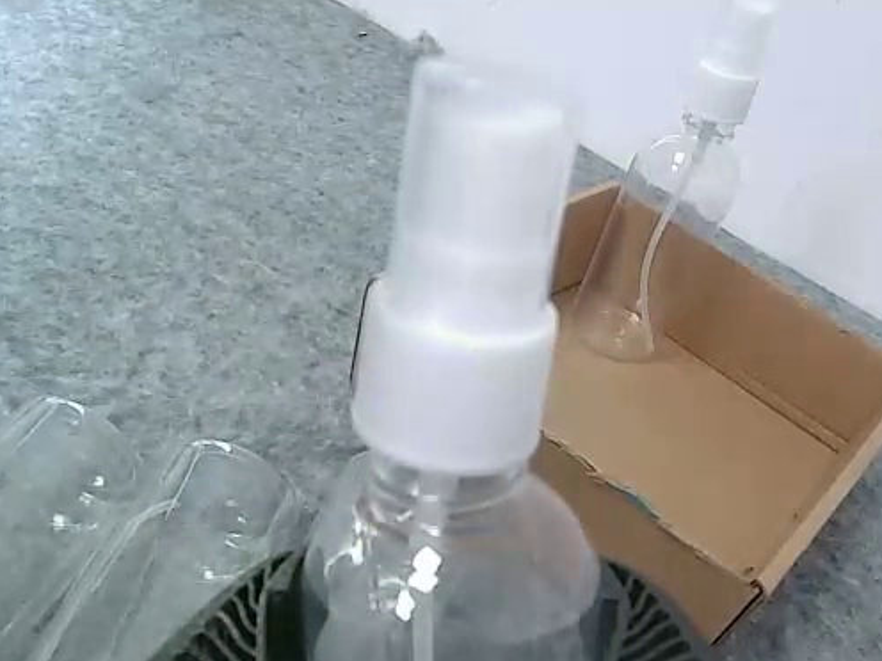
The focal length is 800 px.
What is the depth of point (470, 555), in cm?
10.0
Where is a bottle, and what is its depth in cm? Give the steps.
Location: (683, 176)
Edges: (641, 151), (734, 200)
Size in pixels = sqrt((734 - 641)^2 + (200 - 151)^2) = 105 px
Physical size ≈ 4.1 cm
Depth = focal length * physical size / size in pixels = 800 * 4.1 / 105 = 31.2 cm
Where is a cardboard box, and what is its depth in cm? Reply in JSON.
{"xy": [705, 461], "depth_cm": 32.2}
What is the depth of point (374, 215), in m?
0.398
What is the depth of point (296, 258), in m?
0.358
